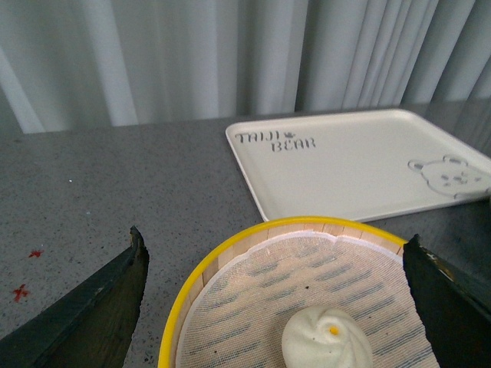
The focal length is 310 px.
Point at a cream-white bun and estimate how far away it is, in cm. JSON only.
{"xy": [323, 336], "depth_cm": 19.0}
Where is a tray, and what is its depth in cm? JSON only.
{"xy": [372, 165], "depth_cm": 47.4}
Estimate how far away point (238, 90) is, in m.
0.60
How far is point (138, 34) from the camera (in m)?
0.49
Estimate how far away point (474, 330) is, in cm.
7.2
